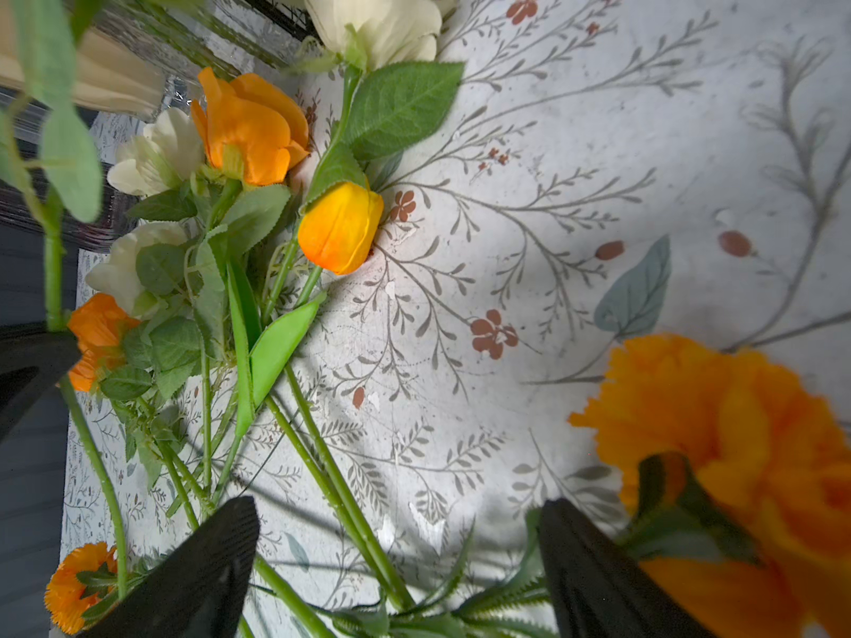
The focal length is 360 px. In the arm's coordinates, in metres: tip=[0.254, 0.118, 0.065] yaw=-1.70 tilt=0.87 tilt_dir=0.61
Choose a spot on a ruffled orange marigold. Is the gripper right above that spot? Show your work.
Ruffled orange marigold: pixel (822, 583)
Spot straight below the gripper: (496, 467)
Offset right in the picture ≈ 0.078 m
Offset up in the picture ≈ 0.003 m
Picture right, in the arm's axes = (cos(yaw), sin(yaw)) = (cos(-1.70), sin(-1.70)) = (-0.129, -0.992)
Picture up, in the arm's axes = (-sin(yaw), cos(yaw)) = (0.992, -0.129)
Move = offset right × picture right + offset up × picture up = 0.078 × (-0.129, -0.992) + 0.003 × (0.992, -0.129) = (-0.007, -0.078) m
Goal = tip + move = (0.254, 0.118) + (-0.007, -0.078) = (0.247, 0.040) m
Distance to move = √((-0.007)² + (-0.078)²) = 0.078 m
Lined up (within 0.02 m)? 0.078 ≥ 0.02, so no
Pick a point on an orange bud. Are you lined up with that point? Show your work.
Orange bud: pixel (340, 222)
Spot straight below the gripper: (496, 467)
Offset right in the picture ≈ -0.060 m
Offset up in the picture ≈ 0.099 m
Picture right, in the arm's axes = (cos(yaw), sin(yaw)) = (cos(-1.70), sin(-1.70)) = (-0.129, -0.992)
Picture up, in the arm's axes = (-sin(yaw), cos(yaw)) = (0.992, -0.129)
Move = offset right × picture right + offset up × picture up = -0.060 × (-0.129, -0.992) + 0.099 × (0.992, -0.129) = (0.106, 0.047) m
Goal = tip + move = (0.254, 0.118) + (0.106, 0.047) = (0.360, 0.165) m
Distance to move = √(0.106² + 0.047²) = 0.116 m
Lined up (within 0.02 m)? 0.116 ≥ 0.02, so no
